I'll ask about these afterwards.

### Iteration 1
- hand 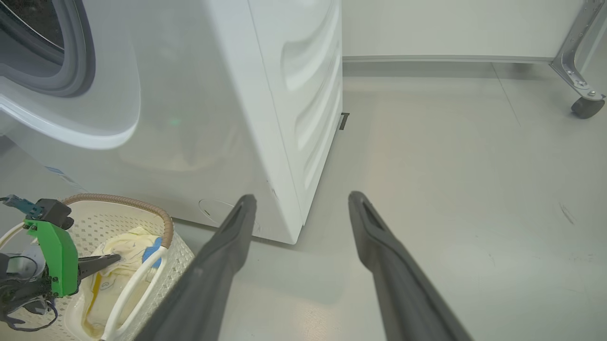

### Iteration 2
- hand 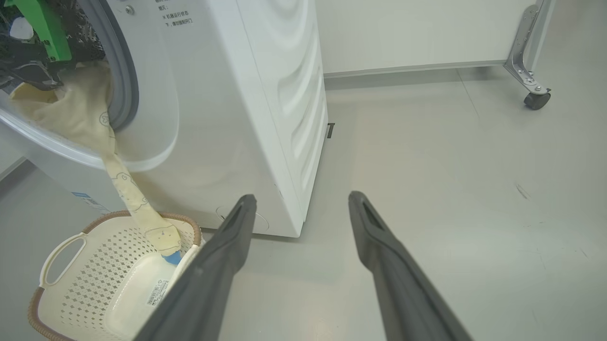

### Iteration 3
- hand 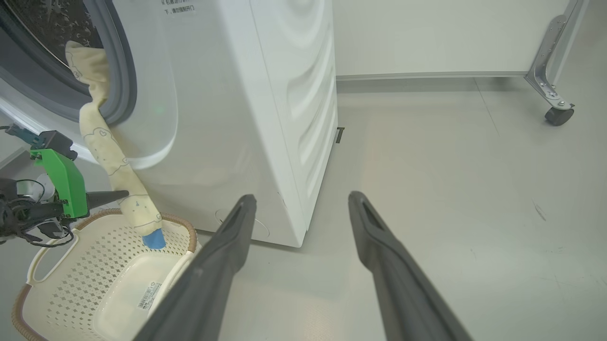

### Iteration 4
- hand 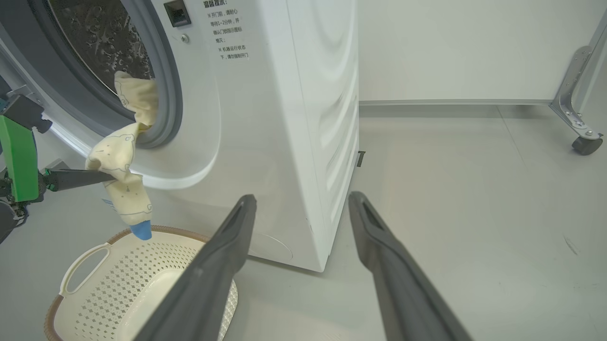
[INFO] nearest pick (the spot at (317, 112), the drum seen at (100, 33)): The spot at (317, 112).
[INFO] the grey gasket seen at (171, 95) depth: 290 millimeters.
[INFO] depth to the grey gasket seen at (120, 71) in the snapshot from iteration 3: 269 millimeters.
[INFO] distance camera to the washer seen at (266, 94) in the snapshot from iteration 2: 303 millimeters.
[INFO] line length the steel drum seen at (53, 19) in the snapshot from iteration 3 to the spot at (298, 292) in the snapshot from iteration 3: 677 millimeters.
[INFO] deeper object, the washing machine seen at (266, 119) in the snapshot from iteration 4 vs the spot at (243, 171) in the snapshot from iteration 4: The spot at (243, 171) in the snapshot from iteration 4.
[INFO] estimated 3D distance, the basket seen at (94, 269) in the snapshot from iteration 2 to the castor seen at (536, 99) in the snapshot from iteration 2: 1182 millimeters.
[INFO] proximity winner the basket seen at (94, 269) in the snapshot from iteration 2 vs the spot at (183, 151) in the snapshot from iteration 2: The spot at (183, 151) in the snapshot from iteration 2.
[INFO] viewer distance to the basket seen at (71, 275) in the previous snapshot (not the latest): 425 millimeters.
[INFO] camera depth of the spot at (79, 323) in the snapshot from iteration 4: 395 millimeters.
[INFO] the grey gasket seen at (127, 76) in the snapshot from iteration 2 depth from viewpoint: 284 millimeters.
